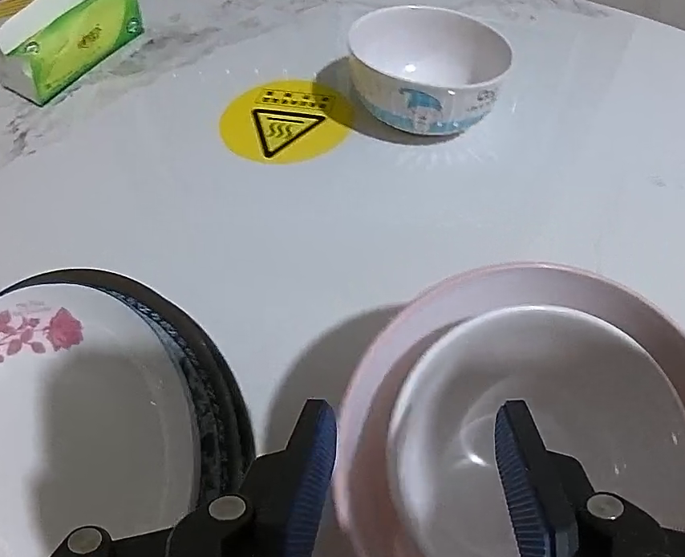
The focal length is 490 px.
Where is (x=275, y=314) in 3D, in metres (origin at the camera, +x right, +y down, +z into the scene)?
(-0.036, 0.019, 0.262)

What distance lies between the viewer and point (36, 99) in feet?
1.209

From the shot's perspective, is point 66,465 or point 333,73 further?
point 333,73

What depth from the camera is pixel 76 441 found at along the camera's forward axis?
214 mm

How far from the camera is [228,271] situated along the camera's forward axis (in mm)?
276

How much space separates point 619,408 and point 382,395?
0.313ft

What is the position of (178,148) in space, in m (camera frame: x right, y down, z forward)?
(-0.120, -0.093, 0.335)

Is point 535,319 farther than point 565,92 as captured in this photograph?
No

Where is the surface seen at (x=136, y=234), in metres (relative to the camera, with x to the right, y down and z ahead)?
(-0.130, -0.027, 0.292)

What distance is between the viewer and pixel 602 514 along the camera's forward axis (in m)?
0.067

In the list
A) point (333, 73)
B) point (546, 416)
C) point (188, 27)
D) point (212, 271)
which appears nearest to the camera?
point (546, 416)

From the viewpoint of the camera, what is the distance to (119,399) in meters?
0.221

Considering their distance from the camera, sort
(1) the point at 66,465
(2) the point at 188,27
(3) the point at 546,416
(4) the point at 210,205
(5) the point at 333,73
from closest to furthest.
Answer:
1. (3) the point at 546,416
2. (1) the point at 66,465
3. (4) the point at 210,205
4. (5) the point at 333,73
5. (2) the point at 188,27

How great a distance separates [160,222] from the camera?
0.974ft

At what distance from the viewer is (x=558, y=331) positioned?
6.80 inches

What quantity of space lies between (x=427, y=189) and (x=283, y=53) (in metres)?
0.200

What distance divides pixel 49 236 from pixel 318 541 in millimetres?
255

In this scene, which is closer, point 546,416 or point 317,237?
point 546,416

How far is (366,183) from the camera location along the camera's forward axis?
0.314 meters

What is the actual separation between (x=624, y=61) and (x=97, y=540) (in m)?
0.567

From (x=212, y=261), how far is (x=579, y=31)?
462mm

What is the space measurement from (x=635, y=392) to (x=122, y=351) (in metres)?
0.226

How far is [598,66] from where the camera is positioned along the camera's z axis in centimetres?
41.6
